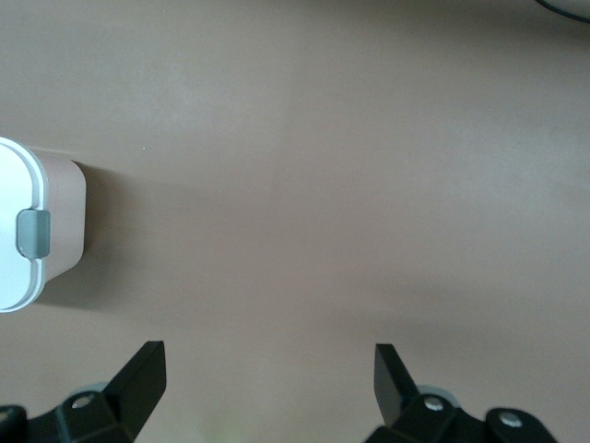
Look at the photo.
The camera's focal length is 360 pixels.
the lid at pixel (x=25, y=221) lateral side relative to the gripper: left
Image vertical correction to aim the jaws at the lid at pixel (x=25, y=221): up
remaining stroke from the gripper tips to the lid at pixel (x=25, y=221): 29.6 cm
